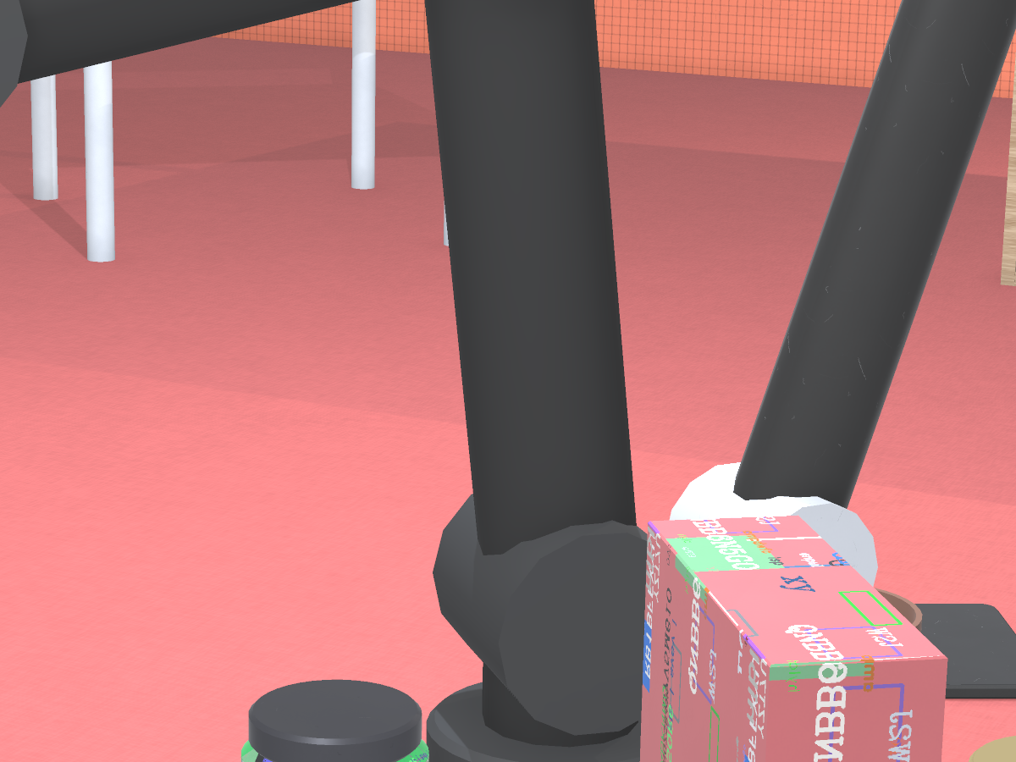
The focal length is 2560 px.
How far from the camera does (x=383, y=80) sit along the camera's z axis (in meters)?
4.104

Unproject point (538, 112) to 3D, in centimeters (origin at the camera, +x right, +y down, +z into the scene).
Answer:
(1.4, -12.3, 117.2)

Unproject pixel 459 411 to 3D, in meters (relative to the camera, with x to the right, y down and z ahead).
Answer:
(-0.039, 0.024, 2.034)

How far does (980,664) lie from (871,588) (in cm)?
58.7

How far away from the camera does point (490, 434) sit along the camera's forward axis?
4.012 ft

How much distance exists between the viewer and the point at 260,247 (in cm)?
269.1

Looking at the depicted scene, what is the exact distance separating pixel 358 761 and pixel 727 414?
100.7cm

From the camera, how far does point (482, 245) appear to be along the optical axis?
3.920 ft

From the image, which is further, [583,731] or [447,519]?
[447,519]

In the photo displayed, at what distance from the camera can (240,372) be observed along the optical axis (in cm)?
214.8

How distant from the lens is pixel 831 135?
359.2 cm

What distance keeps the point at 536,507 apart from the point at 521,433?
3.7 cm

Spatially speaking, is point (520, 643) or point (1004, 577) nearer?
point (520, 643)

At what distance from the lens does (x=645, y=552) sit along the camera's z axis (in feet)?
4.010

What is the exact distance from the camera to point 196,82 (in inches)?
158.52

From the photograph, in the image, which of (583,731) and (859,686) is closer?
(859,686)

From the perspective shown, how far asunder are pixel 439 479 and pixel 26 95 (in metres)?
2.168
